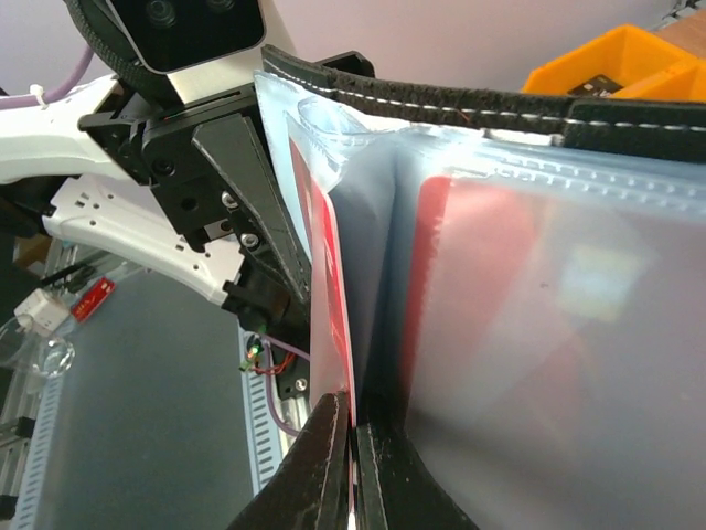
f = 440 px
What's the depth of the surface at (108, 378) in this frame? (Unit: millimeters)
Maybe 684 mm.
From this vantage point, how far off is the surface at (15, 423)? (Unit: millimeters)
672 mm.
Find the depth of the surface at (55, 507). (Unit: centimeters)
Maybe 58.7 cm.
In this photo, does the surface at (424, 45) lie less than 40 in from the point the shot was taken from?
Yes
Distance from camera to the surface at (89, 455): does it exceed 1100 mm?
No
